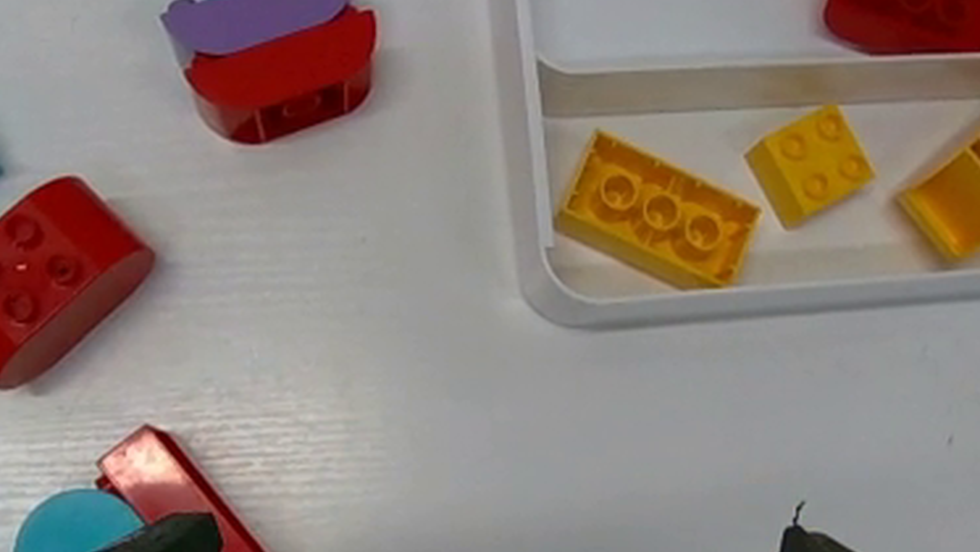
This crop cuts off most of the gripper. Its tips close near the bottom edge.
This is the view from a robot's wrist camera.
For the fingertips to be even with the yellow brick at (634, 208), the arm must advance 21 centimetres.
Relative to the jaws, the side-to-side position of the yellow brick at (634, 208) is 4 centimetres right.
